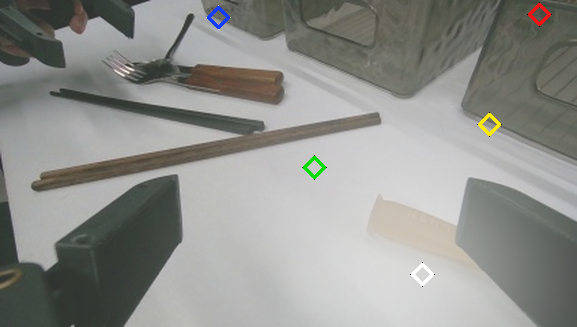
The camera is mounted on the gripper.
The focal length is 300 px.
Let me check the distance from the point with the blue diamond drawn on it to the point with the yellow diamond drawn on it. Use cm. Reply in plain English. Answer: It comes to 34.2 cm.
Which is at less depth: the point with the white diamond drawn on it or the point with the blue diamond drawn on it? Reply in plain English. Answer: The point with the white diamond drawn on it is closer.
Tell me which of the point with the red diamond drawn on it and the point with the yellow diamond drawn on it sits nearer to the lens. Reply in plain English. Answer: The point with the red diamond drawn on it is the nearer one.
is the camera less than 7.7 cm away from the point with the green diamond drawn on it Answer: no
